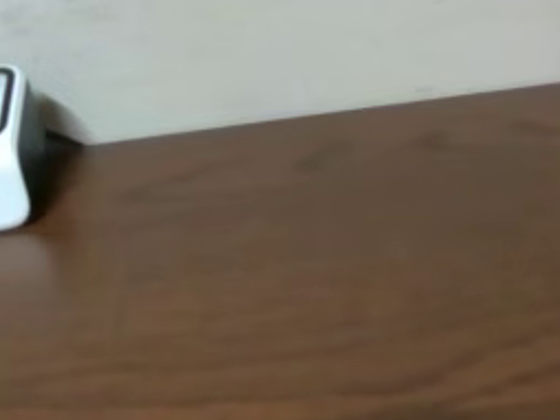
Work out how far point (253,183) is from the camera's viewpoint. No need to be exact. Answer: 51 centimetres
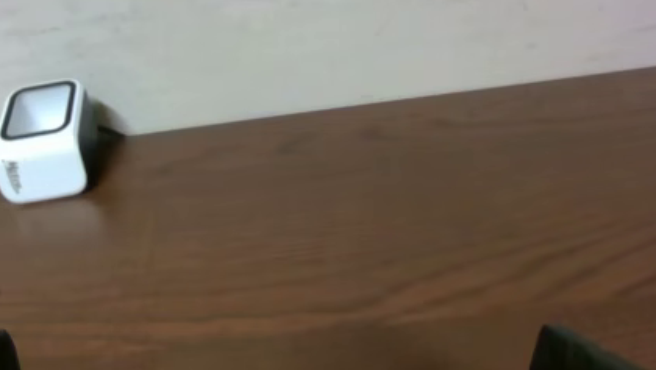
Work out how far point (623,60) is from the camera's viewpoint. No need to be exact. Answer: 61 centimetres
